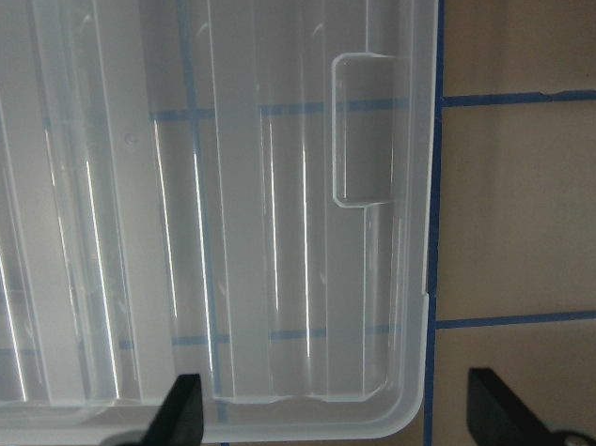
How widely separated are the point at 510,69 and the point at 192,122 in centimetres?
31.4

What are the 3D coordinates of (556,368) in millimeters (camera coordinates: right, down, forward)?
(302, 170, 506)

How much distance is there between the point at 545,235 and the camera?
0.466 metres

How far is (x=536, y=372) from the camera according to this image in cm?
50.6

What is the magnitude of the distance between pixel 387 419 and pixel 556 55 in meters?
0.374

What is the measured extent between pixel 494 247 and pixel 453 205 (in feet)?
0.219

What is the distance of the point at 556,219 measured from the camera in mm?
462

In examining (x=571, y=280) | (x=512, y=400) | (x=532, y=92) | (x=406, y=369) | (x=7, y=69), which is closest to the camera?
(x=512, y=400)

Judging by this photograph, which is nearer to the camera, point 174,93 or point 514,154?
point 174,93

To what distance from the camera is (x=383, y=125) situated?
0.414 metres

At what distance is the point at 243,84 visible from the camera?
16.50 inches

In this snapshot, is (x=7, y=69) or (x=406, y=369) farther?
(x=7, y=69)

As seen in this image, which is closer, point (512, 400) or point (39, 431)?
point (512, 400)

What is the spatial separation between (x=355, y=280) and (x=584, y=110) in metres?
0.287

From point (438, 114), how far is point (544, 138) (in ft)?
0.374

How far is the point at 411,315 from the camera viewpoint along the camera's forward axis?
296 millimetres

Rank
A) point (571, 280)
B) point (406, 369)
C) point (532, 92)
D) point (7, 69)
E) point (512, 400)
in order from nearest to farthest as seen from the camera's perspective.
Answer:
point (512, 400)
point (406, 369)
point (7, 69)
point (532, 92)
point (571, 280)

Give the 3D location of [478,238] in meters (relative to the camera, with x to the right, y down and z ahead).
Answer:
(0.191, 0.016, 0.464)

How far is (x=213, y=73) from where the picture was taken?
41.4 cm

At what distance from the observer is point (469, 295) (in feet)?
1.573

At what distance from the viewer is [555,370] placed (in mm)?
506

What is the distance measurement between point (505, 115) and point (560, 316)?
238 mm

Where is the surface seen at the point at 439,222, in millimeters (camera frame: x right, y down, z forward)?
(148, -1, 458)
